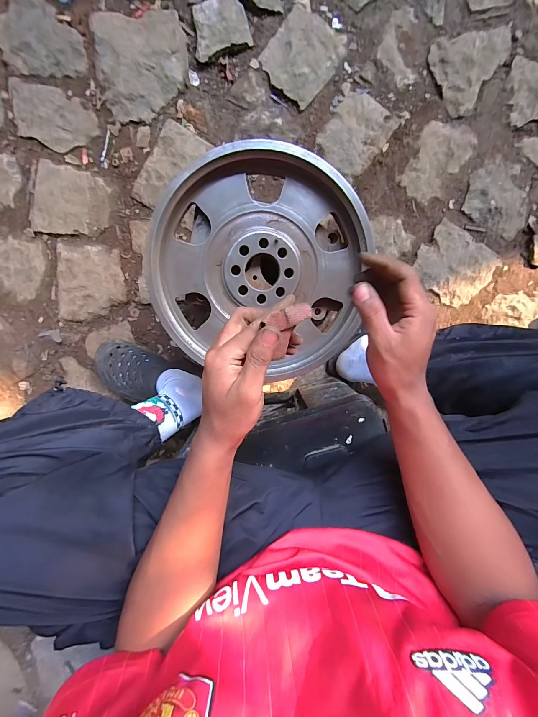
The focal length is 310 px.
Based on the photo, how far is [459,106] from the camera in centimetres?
69.8

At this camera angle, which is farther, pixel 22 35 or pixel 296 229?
pixel 22 35

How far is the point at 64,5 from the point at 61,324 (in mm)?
627

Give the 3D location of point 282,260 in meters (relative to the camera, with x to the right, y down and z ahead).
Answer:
(0.020, -0.139, 0.447)

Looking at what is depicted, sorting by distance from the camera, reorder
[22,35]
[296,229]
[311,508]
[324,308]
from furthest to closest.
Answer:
[22,35]
[324,308]
[296,229]
[311,508]

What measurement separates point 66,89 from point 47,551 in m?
0.845

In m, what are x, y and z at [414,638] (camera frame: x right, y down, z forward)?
(0.105, 0.202, 0.220)

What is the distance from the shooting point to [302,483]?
429mm

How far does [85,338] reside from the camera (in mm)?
707

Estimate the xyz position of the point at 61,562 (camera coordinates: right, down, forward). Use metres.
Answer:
(-0.202, 0.199, 0.298)

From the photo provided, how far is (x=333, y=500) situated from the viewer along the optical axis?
40.4 cm

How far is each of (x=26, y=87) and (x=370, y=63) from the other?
72.0 cm

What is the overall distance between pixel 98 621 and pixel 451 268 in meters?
0.884

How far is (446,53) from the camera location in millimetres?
679

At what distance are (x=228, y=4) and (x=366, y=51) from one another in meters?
0.297

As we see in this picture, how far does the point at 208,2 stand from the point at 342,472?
92.0 centimetres

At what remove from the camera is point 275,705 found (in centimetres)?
21.0

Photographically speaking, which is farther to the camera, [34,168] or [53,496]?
[34,168]

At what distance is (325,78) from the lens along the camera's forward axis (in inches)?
26.63

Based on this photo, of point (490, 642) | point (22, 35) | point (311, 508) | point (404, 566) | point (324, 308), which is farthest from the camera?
point (22, 35)

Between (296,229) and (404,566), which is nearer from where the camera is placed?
(404,566)

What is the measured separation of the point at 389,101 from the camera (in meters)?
0.697

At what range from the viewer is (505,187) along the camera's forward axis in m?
0.709
